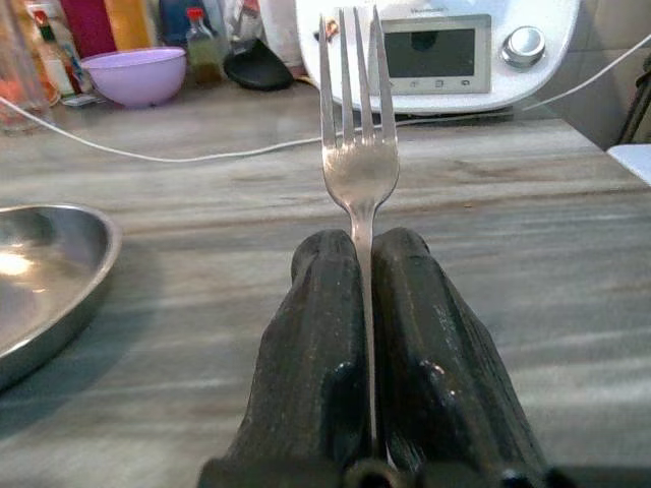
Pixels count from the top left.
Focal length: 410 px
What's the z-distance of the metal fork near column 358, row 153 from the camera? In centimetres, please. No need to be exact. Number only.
13
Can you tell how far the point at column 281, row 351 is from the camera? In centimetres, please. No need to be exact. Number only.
6
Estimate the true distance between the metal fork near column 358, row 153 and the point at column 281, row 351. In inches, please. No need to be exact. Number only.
3
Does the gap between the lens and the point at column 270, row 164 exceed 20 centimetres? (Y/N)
Y
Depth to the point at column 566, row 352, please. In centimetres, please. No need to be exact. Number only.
16
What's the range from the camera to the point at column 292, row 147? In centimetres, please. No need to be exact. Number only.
39
